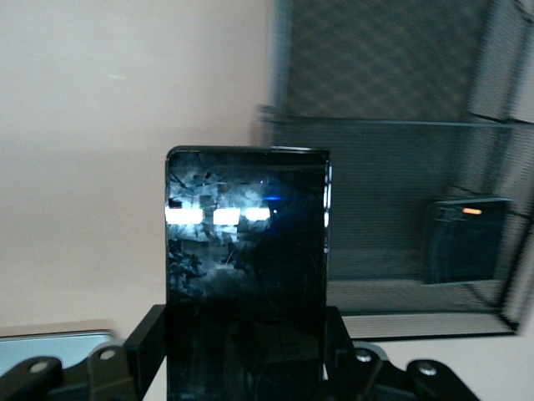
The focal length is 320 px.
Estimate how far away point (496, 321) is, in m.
0.32
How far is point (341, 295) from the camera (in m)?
0.35
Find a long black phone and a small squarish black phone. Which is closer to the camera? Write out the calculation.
Long black phone: at (247, 293), depth ~ 15.1 cm
Small squarish black phone: at (463, 237), depth ~ 28.3 cm
Compare the depths: 15.1 < 28.3
Answer: long black phone
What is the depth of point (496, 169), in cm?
33.9
